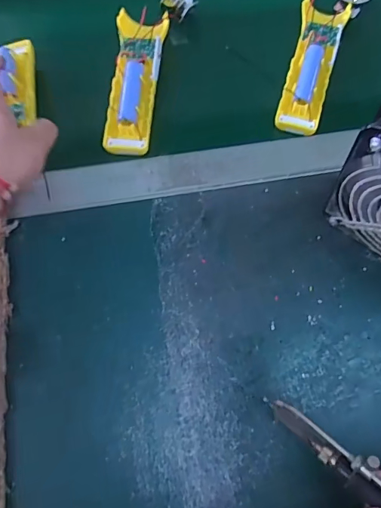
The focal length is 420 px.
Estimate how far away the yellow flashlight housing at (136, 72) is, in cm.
42.2
